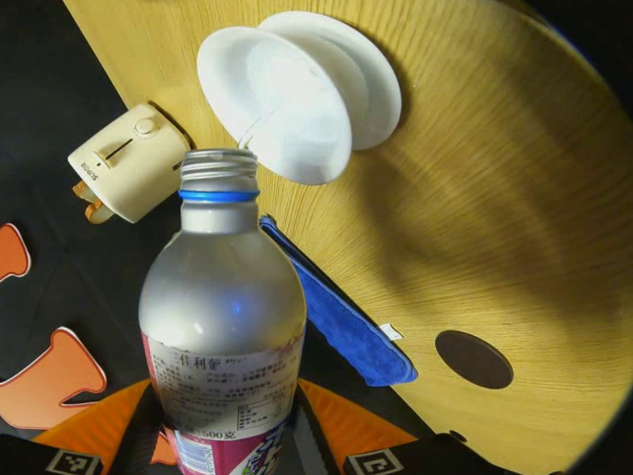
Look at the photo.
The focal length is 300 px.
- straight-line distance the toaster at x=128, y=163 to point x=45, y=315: 15 inches.
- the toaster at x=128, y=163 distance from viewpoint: 12 inches.
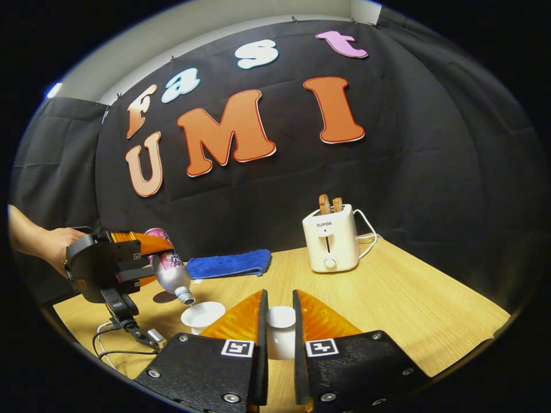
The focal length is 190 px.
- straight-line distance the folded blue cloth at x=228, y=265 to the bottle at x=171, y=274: 13 inches.
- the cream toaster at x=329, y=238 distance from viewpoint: 15 inches.
